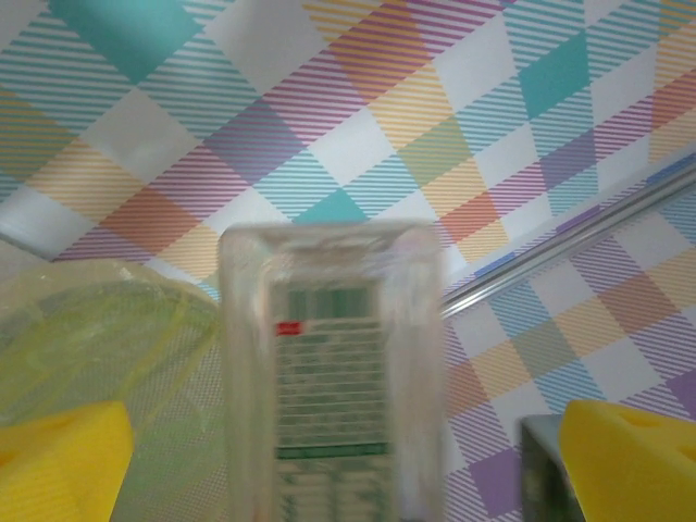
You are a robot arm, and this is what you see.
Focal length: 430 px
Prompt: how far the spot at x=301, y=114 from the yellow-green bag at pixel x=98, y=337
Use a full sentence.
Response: The segment joining the spot at x=301, y=114 and the yellow-green bag at pixel x=98, y=337 has a length of 33.9 centimeters.

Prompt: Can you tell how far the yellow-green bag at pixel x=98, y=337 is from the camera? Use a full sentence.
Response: The yellow-green bag at pixel x=98, y=337 lies at roughly 24.6 centimeters from the camera.

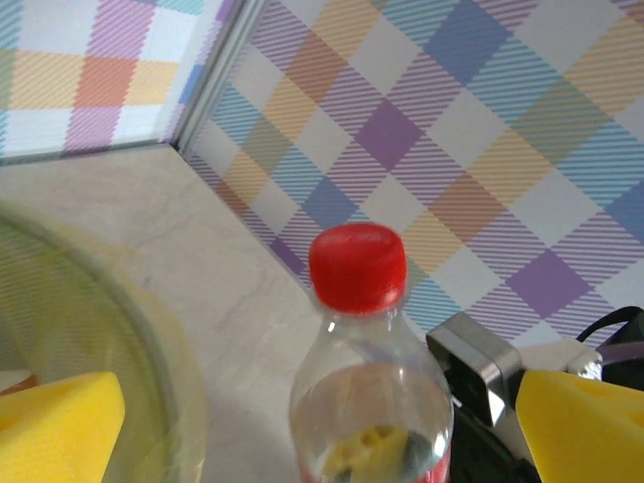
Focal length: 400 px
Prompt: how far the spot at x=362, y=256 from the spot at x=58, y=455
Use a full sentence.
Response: The segment joining the spot at x=362, y=256 and the spot at x=58, y=455 has a length of 8.2 centimeters.

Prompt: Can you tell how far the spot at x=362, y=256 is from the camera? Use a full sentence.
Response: The spot at x=362, y=256 lies at roughly 11.4 centimeters from the camera.

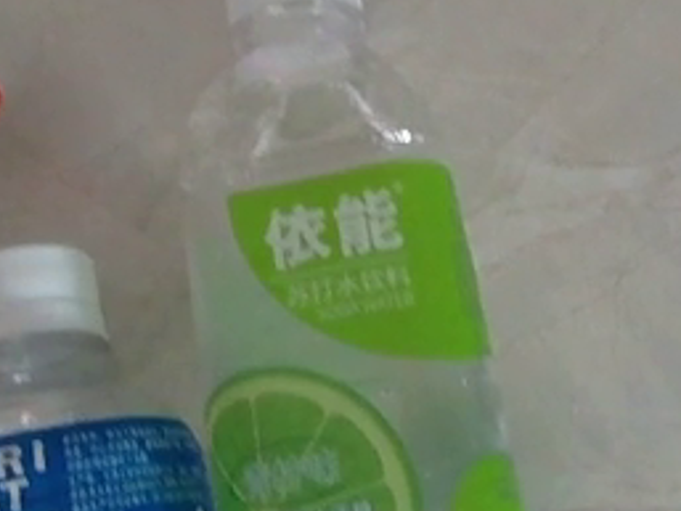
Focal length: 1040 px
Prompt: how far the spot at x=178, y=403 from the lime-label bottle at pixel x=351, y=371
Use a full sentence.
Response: The segment joining the spot at x=178, y=403 and the lime-label bottle at pixel x=351, y=371 has a length of 7.6 centimeters.

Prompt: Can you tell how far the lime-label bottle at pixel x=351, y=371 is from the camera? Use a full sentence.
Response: The lime-label bottle at pixel x=351, y=371 lies at roughly 19.6 centimeters from the camera.

